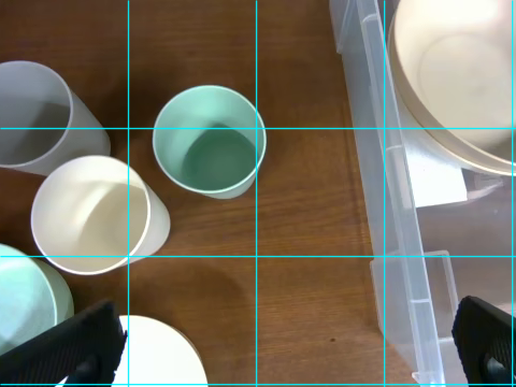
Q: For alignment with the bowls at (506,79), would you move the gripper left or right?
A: right
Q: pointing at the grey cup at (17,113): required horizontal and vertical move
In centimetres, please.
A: 21.7 left; 1.0 up
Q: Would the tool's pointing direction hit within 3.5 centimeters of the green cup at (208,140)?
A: No.
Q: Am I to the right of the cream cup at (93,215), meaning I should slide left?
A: Yes.
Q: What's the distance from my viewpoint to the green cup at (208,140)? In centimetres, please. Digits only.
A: 31.2
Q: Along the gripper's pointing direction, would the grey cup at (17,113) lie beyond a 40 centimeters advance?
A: No.
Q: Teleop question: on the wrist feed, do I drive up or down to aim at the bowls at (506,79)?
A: up
